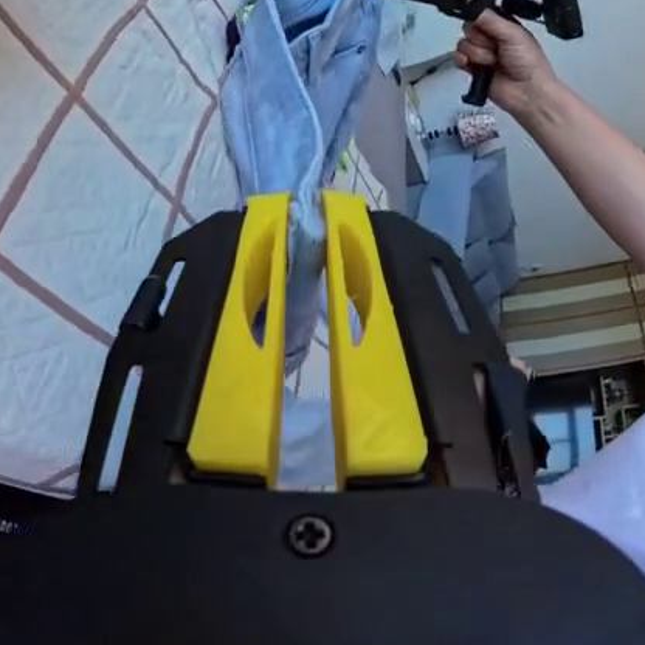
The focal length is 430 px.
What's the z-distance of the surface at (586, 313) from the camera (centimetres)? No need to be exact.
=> 390 cm
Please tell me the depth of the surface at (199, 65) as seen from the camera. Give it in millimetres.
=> 508 mm
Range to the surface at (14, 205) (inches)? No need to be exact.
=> 11 in
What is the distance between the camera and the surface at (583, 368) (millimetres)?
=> 3772 mm
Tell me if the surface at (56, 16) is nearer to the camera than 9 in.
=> No
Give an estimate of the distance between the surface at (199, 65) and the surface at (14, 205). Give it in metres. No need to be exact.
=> 0.35 m
